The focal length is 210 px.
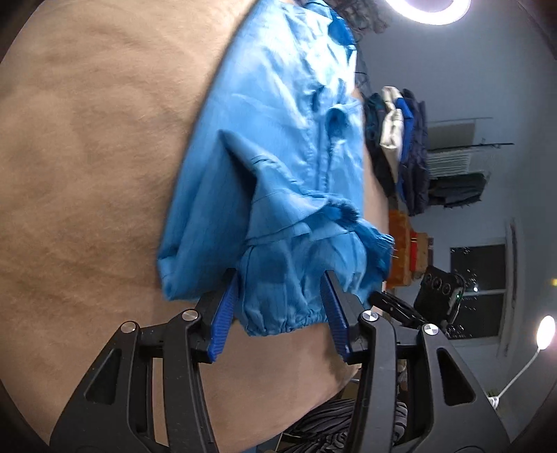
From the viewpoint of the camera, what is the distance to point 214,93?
137 millimetres

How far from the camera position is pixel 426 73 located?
115.7 cm

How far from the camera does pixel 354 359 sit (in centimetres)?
6.4

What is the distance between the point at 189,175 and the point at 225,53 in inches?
5.33

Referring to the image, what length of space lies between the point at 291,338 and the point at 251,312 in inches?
5.00

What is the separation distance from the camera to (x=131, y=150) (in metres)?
0.10

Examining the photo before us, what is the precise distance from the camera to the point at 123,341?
54 mm

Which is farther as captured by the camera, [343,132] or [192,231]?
[343,132]

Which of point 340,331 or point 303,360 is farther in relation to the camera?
point 303,360

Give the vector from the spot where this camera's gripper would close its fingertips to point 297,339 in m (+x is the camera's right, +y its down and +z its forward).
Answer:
(0.022, 0.104, 0.096)

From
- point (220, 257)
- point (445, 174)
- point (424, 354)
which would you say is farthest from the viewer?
point (445, 174)

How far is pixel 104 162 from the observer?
87 mm

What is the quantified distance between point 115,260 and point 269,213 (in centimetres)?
9.1

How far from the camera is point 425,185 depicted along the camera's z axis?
494 mm

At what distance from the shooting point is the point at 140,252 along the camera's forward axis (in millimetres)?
105

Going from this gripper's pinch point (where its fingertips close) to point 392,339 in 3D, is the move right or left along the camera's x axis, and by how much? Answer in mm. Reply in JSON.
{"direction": "right", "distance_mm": 41}

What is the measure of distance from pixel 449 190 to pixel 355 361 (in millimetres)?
2714

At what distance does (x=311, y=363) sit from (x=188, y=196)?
268mm

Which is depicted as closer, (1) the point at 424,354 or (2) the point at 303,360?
(1) the point at 424,354

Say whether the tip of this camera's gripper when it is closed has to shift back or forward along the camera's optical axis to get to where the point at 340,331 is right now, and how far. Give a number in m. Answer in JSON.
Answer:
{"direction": "back", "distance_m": 0.054}

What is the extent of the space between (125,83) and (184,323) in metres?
0.14

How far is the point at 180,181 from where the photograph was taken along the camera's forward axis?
11.9 centimetres

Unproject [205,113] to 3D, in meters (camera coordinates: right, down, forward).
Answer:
(-0.051, -0.076, 0.132)

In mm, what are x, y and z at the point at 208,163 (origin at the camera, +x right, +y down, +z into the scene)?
(-44, -37, 127)

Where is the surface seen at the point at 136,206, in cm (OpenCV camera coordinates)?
(-8.2, -0.9, 10.4)

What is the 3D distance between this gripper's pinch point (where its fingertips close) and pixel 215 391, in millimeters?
121

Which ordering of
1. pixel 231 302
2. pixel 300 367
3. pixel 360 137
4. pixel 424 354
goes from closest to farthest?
pixel 424 354 < pixel 231 302 < pixel 300 367 < pixel 360 137
